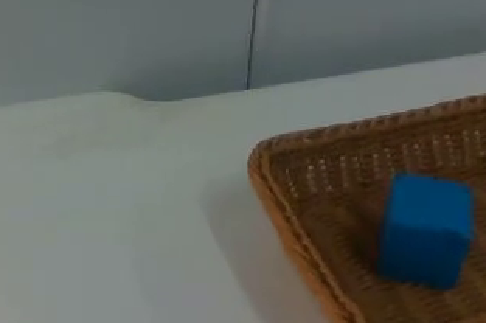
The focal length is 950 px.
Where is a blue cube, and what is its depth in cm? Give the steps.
Pixel: (427, 235)
Edges: (418, 282), (437, 179)
Size in the image = sqrt((437 - 418)^2 + (282 - 179)^2) = 105 px
Real size ≈ 6.8 cm
Distance from the camera = focal length * real size / size in the image = 950 * 6.8 / 105 = 61.5 cm
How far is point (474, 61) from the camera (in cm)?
86.5
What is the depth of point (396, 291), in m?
0.630
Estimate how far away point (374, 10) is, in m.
0.854
